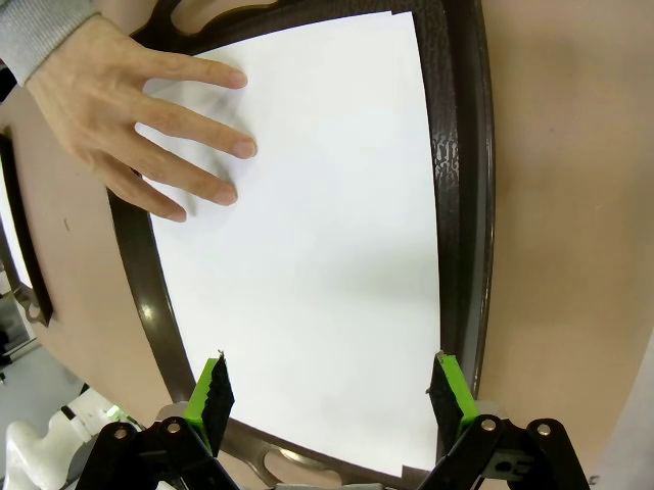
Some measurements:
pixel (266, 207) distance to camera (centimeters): 22.4
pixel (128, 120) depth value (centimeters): 18.0
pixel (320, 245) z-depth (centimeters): 21.5
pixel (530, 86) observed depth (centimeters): 13.7
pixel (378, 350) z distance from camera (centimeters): 22.2
